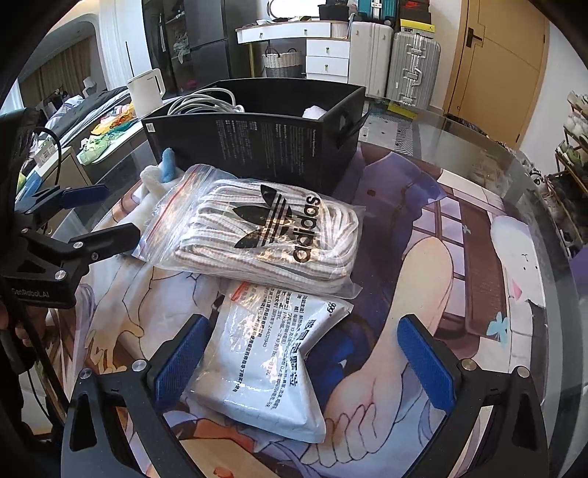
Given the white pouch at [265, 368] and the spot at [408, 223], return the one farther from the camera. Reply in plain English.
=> Of the two, the white pouch at [265, 368] and the spot at [408, 223], the farther is the spot at [408, 223].
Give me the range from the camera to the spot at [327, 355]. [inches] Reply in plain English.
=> Looking through the camera, the spot at [327, 355] is about 4.3 in away.
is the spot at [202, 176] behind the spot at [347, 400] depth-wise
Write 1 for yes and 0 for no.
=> 1
